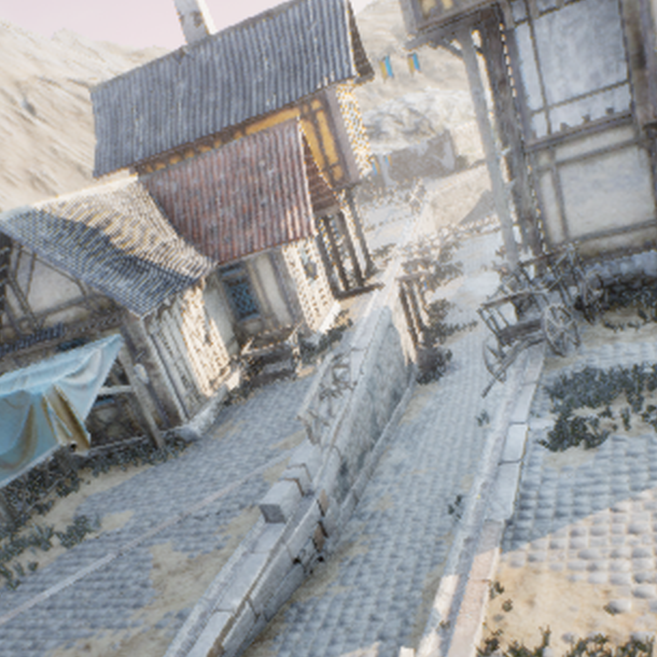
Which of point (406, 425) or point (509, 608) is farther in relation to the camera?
point (406, 425)

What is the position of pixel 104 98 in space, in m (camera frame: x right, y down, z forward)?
(-8.46, -8.34, 27.83)

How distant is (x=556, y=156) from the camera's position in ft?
54.5

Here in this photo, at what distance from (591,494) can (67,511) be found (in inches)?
454

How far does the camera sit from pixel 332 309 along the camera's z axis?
966 inches

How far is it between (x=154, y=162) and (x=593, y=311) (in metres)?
17.2

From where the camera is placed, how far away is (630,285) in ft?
54.8

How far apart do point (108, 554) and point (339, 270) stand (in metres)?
16.5

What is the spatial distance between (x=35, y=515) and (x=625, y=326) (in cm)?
1416

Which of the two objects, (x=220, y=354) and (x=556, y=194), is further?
(x=220, y=354)

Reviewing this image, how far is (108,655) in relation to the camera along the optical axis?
31.0ft

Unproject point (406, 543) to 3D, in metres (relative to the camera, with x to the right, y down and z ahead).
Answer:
(1.36, 3.80, 11.56)

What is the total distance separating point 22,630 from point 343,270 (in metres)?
18.5

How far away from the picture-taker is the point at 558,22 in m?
15.8

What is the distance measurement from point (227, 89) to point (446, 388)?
13.0 meters

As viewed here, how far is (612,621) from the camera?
7162 mm

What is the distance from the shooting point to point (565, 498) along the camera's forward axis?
382 inches

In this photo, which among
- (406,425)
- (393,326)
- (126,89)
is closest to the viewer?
(406,425)

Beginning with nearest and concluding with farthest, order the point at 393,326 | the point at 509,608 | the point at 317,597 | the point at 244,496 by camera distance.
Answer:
the point at 509,608 → the point at 317,597 → the point at 244,496 → the point at 393,326

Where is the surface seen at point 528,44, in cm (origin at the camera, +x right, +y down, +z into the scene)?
(427, -585, 1614)

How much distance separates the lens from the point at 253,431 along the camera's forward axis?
54.1ft

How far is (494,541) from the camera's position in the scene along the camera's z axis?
897 cm

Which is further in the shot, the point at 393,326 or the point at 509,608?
the point at 393,326
